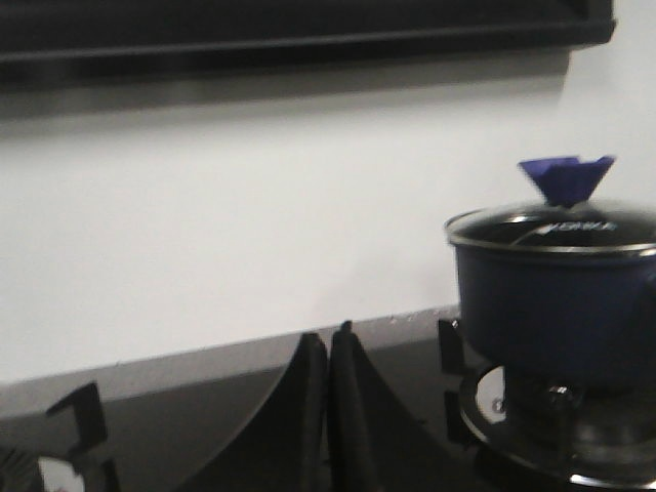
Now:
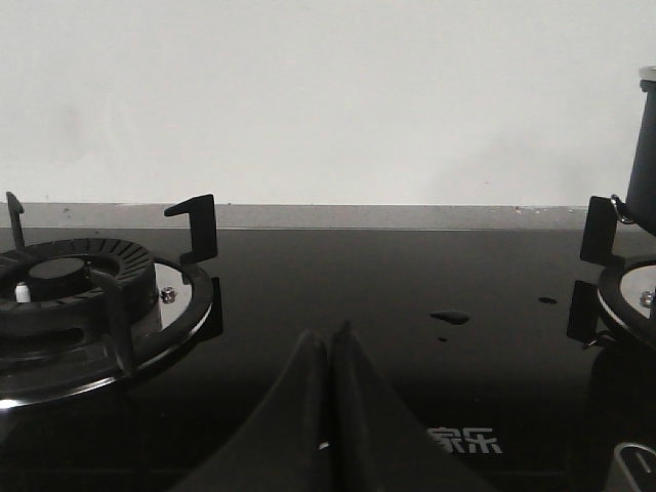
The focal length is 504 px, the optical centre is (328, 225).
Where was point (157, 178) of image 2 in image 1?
[36, 352]
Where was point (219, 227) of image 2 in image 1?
[108, 398]
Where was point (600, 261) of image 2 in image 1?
[458, 372]
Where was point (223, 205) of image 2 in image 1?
[112, 366]
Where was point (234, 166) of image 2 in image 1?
[118, 326]
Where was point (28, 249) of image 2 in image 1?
out of view
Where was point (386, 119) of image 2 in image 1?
[263, 258]
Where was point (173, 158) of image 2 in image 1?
[52, 329]
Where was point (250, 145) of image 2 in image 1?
[133, 302]
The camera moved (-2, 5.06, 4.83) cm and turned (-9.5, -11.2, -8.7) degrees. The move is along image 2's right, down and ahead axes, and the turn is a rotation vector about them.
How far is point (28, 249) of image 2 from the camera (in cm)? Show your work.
In image 1: out of view, so can't triangulate
Depth ≈ 34.9 cm
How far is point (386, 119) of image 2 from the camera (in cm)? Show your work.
In image 1: (263, 258)
Lens distortion: small
Corrected for the turn = (263, 258) rotated by (9.5, 11.2, 8.7) degrees = (364, 172)
Parallax in y = 172 - 119 = 53 px
Pixels from centre = 172 - 225 = -53 px
Depth = (focal length * move down - pixels from centre * move ahead) / parallax = (504 * 5.06 - (-53) * 4.83) / 53 = (2550.24 - (-255.99)) / 53 = 2806.23 / 53 = 52.9 cm
